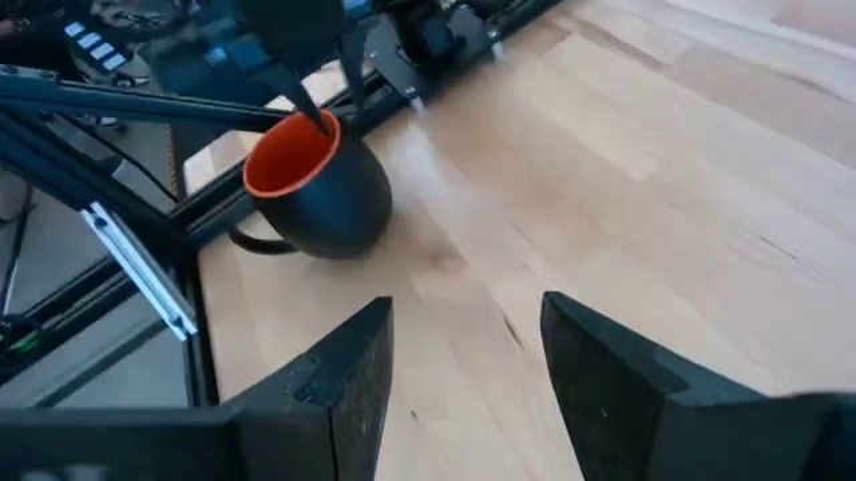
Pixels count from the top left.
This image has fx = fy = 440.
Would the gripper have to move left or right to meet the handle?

left

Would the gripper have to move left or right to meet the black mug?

left

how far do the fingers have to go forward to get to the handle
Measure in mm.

263

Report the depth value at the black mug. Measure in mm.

307

